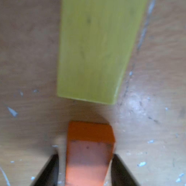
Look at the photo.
How big is the sideways gap from the hand to the short orange block @ (89, 151), and which way? Give it in m. -> Right 0.004 metres.
quick one: wrist camera frame, up or down for the fingers to point at the short orange block @ (89, 151) -> Up.
